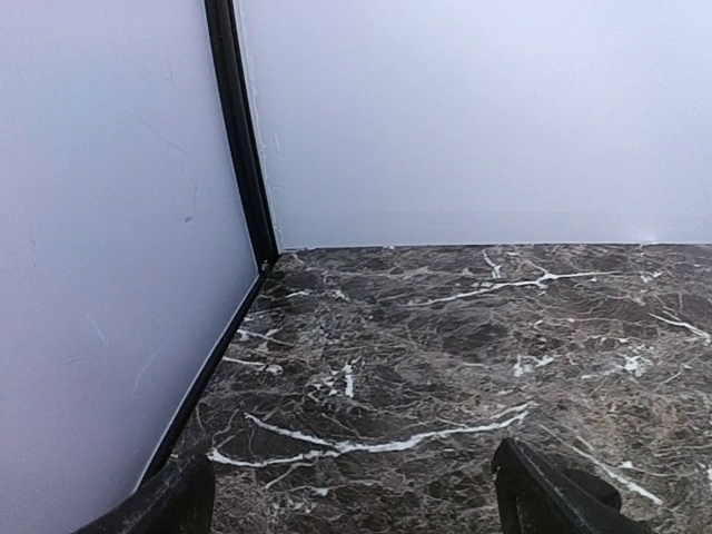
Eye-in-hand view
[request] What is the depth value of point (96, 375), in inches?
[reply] 9.9 in.
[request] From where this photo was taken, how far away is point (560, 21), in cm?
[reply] About 36.4 cm.
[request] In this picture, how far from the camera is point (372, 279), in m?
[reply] Estimated at 0.459 m.
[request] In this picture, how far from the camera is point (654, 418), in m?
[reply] 0.222 m, roughly.
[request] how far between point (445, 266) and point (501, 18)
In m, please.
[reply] roughly 0.329 m
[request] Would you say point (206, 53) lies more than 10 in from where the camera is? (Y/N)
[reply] Y
